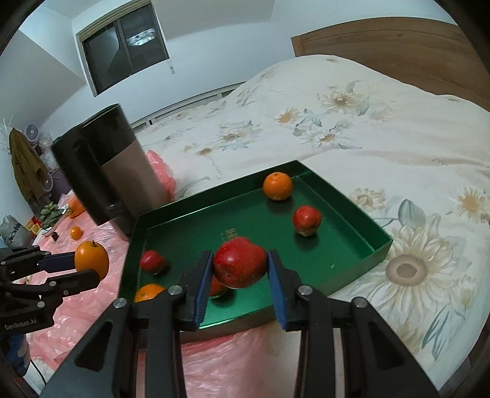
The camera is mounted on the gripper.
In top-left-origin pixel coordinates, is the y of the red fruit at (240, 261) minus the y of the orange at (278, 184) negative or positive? Positive
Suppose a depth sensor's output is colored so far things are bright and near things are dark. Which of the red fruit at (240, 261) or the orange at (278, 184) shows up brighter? The orange
